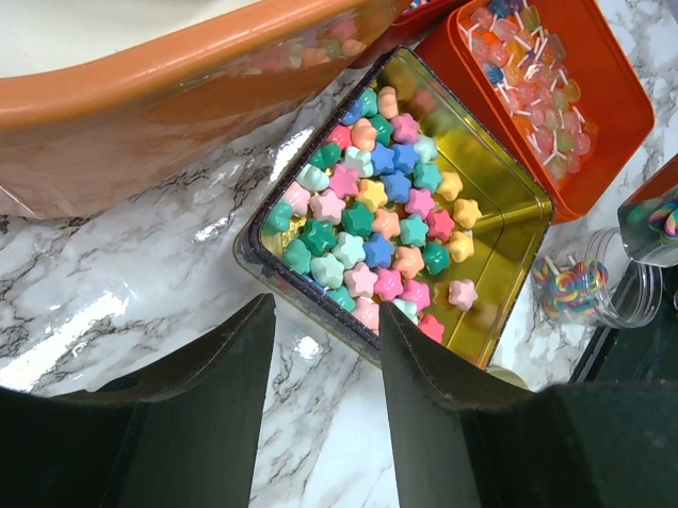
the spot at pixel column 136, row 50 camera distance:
3in
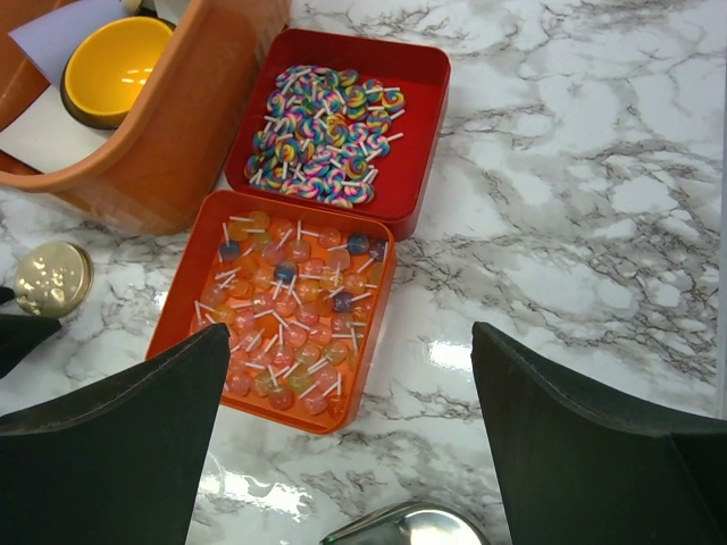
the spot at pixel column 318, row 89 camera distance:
19in
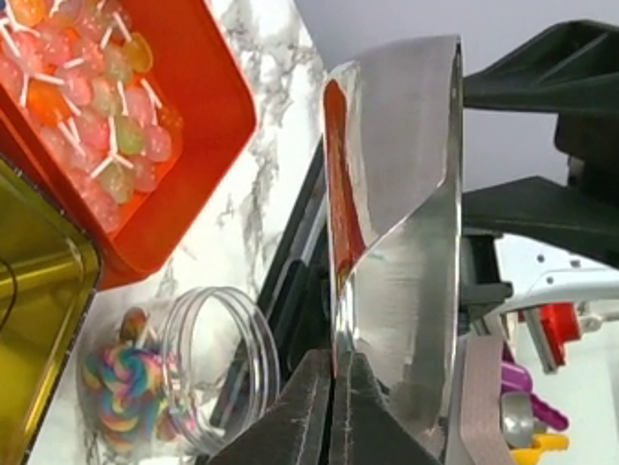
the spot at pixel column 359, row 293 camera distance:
6in
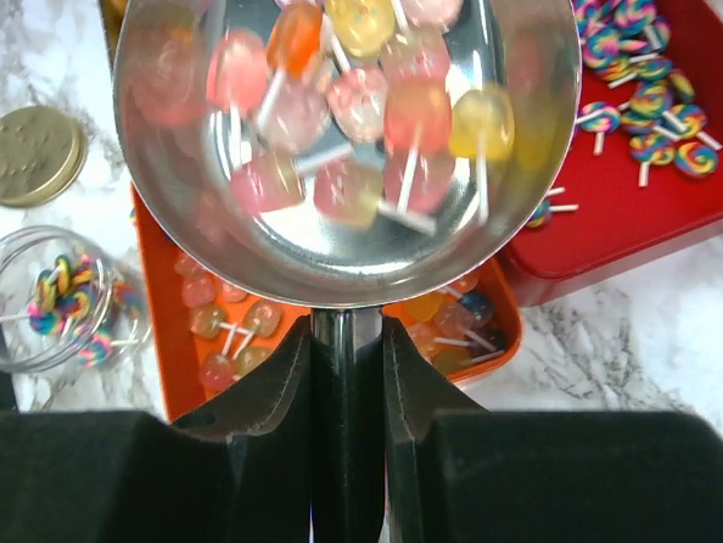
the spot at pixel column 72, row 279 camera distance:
12in
